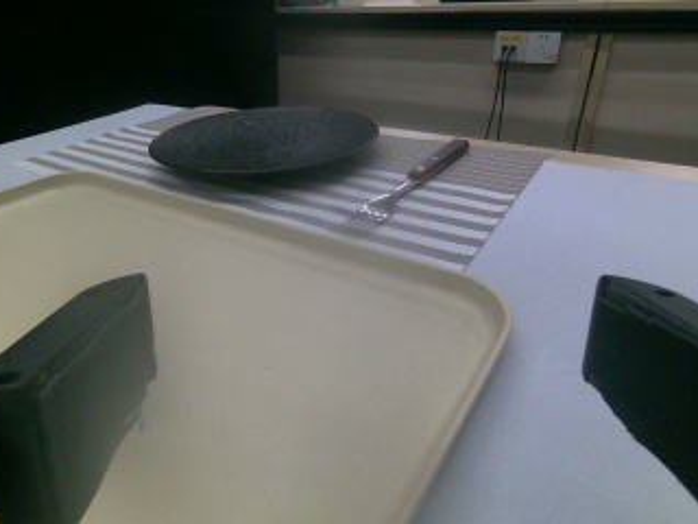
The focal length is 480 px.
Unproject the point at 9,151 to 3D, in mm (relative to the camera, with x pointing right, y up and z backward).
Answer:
(-362, 118, -485)

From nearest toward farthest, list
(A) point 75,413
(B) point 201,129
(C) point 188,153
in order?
(A) point 75,413 → (C) point 188,153 → (B) point 201,129

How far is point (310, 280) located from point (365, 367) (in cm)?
7.2

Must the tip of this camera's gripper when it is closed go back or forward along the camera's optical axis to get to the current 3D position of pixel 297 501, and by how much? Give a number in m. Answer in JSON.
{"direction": "forward", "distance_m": 0.034}

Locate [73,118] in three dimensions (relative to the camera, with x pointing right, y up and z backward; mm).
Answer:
(-518, 269, -860)

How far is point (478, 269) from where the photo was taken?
0.27m

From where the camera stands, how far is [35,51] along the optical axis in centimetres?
77.9

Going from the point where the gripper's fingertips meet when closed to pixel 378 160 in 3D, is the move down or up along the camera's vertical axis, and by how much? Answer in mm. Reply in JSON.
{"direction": "up", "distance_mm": 97}

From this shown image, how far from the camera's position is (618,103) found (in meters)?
1.34

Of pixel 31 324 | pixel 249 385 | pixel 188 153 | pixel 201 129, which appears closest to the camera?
pixel 249 385

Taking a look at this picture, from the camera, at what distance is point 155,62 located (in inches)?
39.73

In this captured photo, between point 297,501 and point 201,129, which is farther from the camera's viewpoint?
point 201,129

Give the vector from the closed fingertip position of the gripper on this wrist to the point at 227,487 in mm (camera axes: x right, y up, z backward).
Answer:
(-42, -66, -38)

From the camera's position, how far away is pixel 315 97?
67.12 inches

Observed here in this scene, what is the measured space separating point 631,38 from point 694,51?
146mm

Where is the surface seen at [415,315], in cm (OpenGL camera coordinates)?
(3.1, -2.5, -22.6)

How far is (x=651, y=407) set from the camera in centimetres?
7.5

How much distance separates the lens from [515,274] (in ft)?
0.86

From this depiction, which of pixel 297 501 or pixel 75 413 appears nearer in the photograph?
pixel 75 413

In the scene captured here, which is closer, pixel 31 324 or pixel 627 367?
pixel 627 367

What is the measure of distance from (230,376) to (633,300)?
0.509 ft

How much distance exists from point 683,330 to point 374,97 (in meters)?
1.64

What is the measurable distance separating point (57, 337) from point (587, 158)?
50.5cm

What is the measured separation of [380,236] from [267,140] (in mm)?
217

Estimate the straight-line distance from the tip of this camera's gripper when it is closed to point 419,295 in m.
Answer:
0.13

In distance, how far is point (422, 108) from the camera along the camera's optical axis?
60.99 inches

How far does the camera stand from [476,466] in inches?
6.30
